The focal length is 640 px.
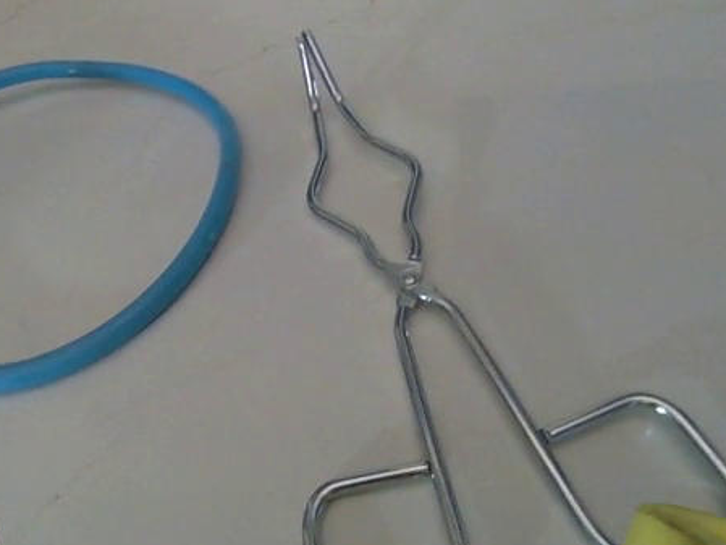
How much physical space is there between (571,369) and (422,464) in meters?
0.051

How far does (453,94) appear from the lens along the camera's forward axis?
270 millimetres

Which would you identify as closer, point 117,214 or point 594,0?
point 117,214

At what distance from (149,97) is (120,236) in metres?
0.089

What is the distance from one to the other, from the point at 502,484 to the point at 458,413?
2.2 cm

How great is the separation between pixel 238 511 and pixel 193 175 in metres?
0.143

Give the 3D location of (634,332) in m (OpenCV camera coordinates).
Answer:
(0.077, 0.017, 0.188)

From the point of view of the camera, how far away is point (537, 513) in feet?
0.499

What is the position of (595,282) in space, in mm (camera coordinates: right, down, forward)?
(71, 3, 202)

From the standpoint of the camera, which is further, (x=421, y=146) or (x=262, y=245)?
(x=421, y=146)

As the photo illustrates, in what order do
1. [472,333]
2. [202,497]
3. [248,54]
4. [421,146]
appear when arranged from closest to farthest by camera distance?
[202,497]
[472,333]
[421,146]
[248,54]

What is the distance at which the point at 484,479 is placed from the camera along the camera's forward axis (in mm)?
159

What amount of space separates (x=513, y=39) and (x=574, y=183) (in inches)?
3.75

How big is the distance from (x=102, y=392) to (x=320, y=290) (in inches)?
3.00

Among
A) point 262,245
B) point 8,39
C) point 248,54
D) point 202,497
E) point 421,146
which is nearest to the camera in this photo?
point 202,497

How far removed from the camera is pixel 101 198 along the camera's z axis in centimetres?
24.9

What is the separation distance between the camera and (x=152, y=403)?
0.604 ft

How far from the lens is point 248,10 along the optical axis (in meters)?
0.335

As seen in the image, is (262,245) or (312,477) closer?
(312,477)

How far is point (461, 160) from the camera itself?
242 mm

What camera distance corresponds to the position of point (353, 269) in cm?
21.4

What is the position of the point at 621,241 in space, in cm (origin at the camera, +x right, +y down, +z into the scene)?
(8.2, -0.9, 21.2)

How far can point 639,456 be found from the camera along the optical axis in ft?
0.525
